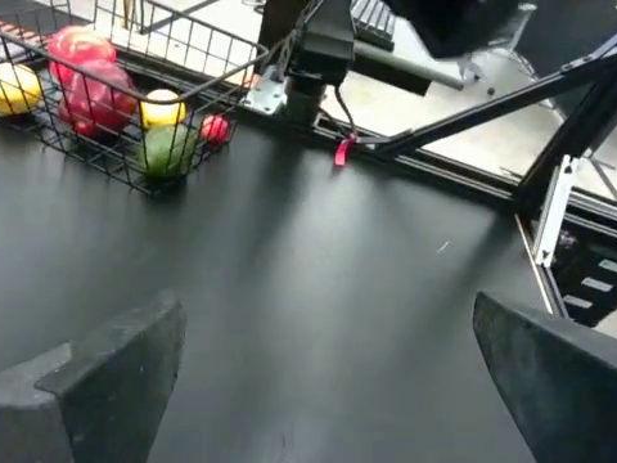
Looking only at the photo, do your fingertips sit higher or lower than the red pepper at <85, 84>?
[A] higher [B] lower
B

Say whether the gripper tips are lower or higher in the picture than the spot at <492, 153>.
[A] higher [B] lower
B

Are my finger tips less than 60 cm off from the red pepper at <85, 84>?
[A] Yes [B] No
A

